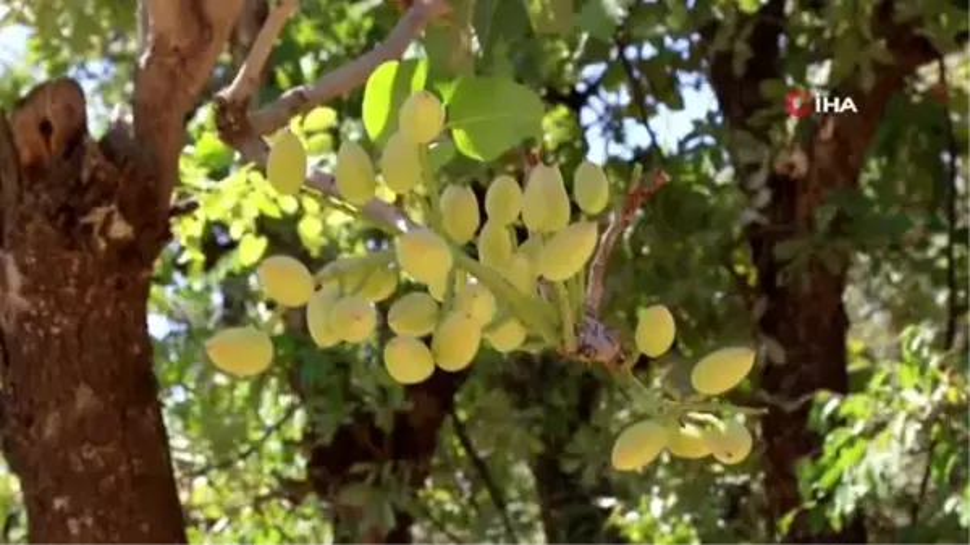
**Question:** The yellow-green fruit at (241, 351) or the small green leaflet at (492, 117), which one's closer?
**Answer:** the yellow-green fruit

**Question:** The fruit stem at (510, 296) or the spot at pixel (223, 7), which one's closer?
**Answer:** the fruit stem at (510, 296)

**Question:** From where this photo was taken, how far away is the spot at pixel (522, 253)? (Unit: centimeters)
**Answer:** 73.8 cm

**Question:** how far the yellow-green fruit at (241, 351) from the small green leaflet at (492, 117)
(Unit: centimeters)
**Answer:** 20.7 cm

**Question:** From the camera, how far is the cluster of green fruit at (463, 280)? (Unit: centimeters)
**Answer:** 73.7 cm

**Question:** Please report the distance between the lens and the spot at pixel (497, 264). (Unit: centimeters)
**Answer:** 74.0 cm

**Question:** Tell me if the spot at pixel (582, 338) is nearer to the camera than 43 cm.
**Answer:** no

